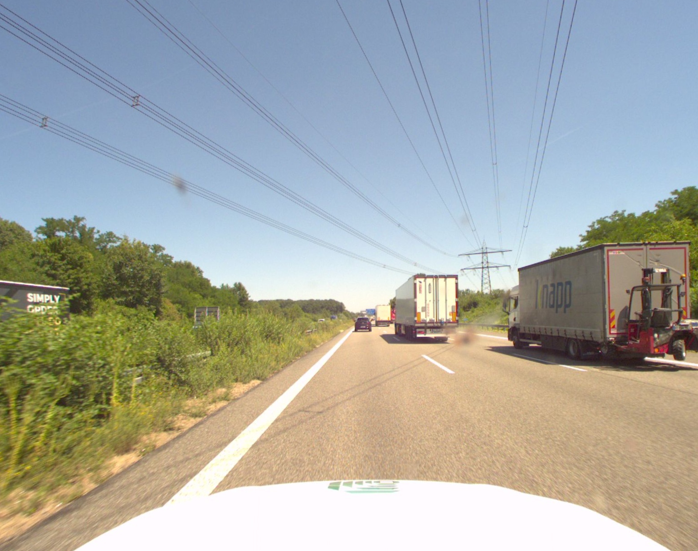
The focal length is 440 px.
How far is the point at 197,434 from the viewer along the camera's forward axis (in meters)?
5.79

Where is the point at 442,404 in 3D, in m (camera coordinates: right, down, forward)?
(1.65, 2.25, 7.54)

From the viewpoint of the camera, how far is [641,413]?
21.4ft

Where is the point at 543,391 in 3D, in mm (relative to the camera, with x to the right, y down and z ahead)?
(3893, 2288, 8543)

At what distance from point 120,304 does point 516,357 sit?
4855 cm

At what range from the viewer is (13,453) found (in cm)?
397

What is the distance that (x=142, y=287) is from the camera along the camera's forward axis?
53.3 m

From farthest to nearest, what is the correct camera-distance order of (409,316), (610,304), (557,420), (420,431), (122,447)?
(409,316), (610,304), (557,420), (420,431), (122,447)

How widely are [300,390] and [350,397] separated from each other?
1429 millimetres

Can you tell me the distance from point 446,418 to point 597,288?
9.56 m

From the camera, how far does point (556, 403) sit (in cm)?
733

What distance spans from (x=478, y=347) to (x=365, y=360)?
26.4 feet

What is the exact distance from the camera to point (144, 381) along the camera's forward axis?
668 cm

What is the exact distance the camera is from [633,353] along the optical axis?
1413cm

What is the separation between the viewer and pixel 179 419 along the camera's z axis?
254 inches

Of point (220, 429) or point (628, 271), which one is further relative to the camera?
point (628, 271)

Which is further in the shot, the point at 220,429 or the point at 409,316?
the point at 409,316

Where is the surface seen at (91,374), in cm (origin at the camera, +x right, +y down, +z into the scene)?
(-313, 121, 535)

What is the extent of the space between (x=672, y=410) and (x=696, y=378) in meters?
4.37

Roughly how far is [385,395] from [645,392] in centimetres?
510

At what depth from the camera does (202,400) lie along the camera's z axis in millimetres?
8149

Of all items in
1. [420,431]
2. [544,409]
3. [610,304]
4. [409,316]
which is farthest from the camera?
[409,316]

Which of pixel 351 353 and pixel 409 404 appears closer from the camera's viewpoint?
pixel 409 404
